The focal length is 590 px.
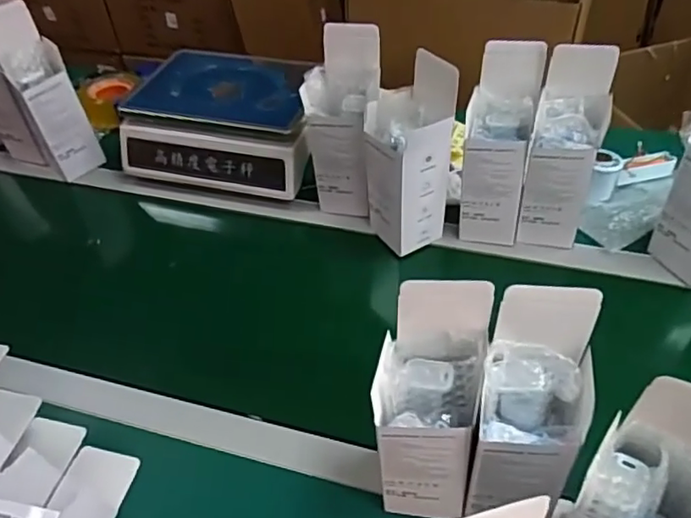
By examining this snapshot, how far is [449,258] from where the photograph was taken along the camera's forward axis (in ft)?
2.730

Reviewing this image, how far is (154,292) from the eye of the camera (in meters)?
1.154

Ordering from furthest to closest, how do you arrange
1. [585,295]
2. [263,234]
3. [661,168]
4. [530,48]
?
1. [263,234]
2. [661,168]
3. [530,48]
4. [585,295]

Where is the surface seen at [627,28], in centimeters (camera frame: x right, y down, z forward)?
(88.2, -72.3, 185.4)

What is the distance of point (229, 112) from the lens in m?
0.869

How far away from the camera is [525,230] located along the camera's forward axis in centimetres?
76.6

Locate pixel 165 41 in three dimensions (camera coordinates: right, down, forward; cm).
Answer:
(-49.6, -59.9, 163.2)

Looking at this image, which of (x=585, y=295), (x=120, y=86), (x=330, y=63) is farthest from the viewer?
(x=120, y=86)

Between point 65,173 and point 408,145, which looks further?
point 65,173

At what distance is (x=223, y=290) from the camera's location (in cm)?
122.7

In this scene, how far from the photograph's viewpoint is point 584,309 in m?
0.429

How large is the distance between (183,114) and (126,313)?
0.438 metres

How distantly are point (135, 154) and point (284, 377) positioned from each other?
593 mm

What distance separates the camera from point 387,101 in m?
0.700

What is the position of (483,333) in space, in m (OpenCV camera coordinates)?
(0.106, 0.057, 0.453)

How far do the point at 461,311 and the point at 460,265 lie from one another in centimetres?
40.3

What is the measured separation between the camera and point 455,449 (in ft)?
1.496

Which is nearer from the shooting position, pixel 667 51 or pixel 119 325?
pixel 119 325

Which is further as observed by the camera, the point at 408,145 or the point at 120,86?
the point at 120,86

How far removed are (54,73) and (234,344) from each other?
0.622 m

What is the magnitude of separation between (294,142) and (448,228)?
0.795 ft

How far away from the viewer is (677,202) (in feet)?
2.258

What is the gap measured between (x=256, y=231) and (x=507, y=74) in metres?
0.680
